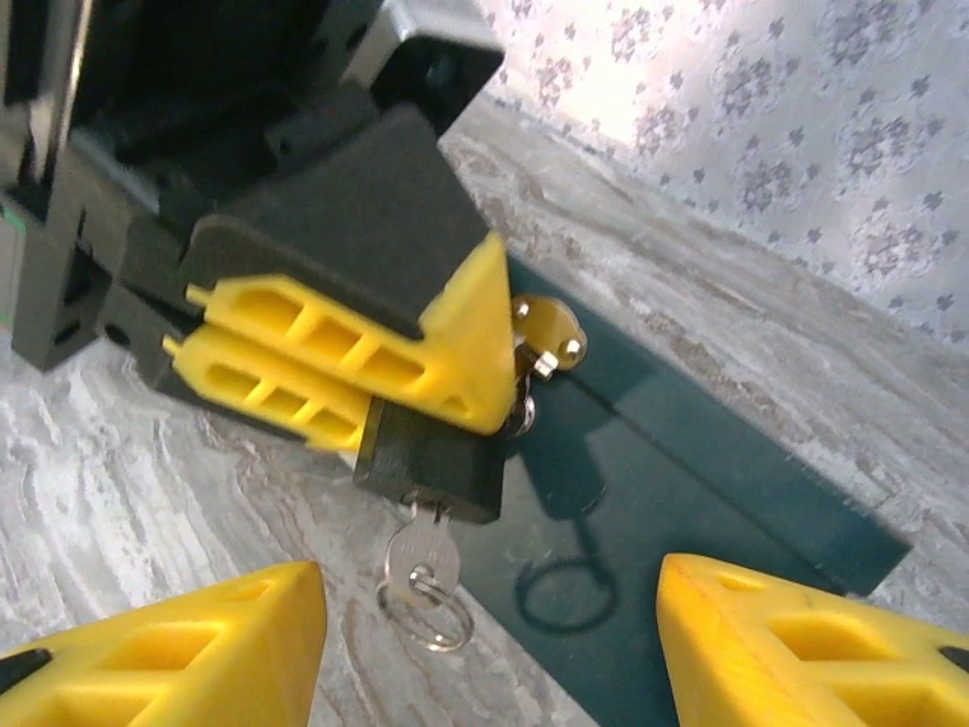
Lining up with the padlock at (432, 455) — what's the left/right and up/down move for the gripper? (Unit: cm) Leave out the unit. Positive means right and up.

(-1.2, 0.5)

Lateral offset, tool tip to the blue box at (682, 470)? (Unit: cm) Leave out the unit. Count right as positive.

4.0

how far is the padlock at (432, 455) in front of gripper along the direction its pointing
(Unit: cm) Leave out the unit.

2.9

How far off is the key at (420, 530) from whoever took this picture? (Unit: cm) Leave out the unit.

11.6

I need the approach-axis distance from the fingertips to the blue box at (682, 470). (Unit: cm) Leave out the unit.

3.4

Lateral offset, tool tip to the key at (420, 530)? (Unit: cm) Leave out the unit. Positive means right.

-1.4

